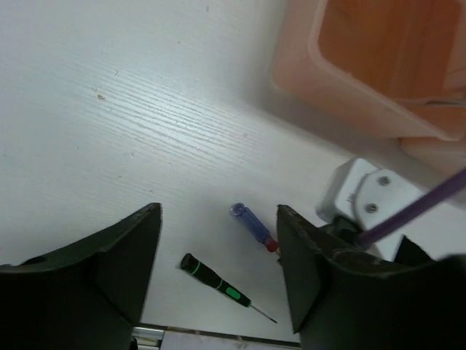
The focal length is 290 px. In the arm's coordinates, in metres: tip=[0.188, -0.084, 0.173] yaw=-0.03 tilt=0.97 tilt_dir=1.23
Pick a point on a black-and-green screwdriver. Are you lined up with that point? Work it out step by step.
Black-and-green screwdriver: pixel (191, 265)
Spot straight below the gripper: (161, 195)
Offset right in the picture ≈ 0.030 m
Offset up in the picture ≈ -0.074 m
Picture right, in the arm's axes = (cos(yaw), sin(yaw)) = (cos(-0.03), sin(-0.03)) = (1.000, -0.030)
Picture up, in the arm's axes = (-sin(yaw), cos(yaw)) = (0.030, 1.000)
Move = offset right * picture right + offset up * picture up = 0.030 * (1.000, -0.030) + (-0.074) * (0.030, 1.000) = (0.028, -0.075) m
Target = tip + move = (0.188, -0.084) + (0.028, -0.075) = (0.216, -0.159) m
Distance to move = sqrt(0.028^2 + (-0.075)^2) = 0.080 m
Lined up (within 0.02 m)? 0.080 >= 0.02, so no
